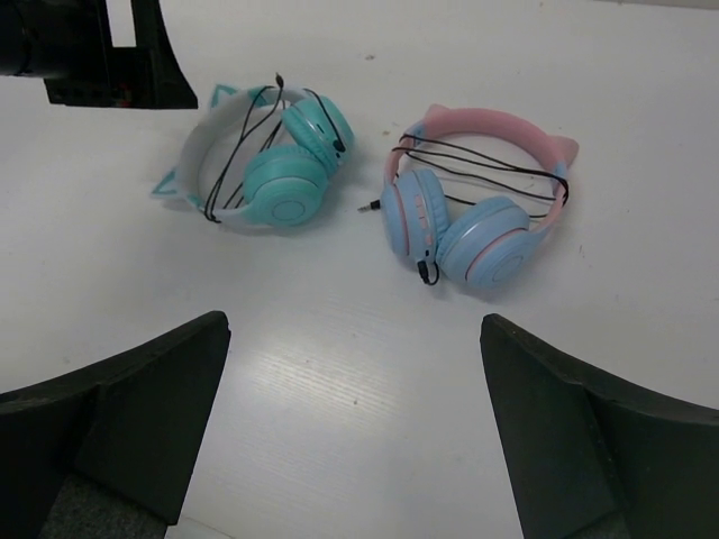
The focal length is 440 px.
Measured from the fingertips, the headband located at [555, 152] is 37.0 cm away.
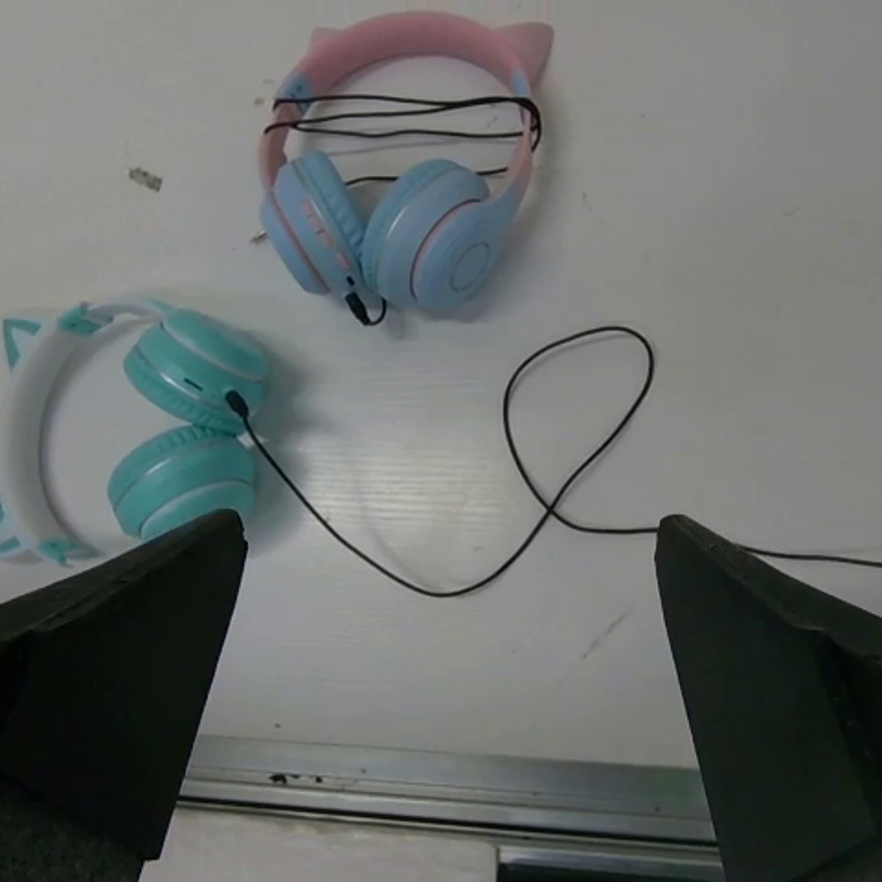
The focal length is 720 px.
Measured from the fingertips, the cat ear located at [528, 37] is 42.8 cm away.
